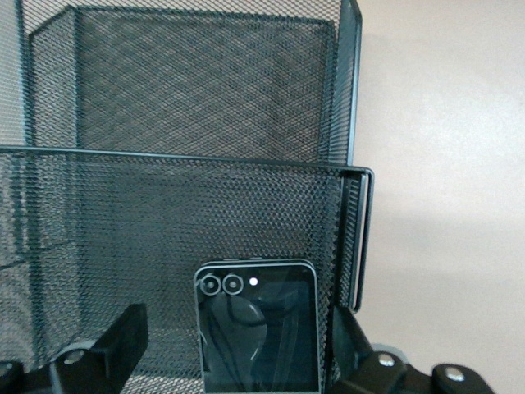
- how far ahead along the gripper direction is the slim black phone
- 2.0 cm
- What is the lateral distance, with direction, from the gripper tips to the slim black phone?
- right: 0.6 cm
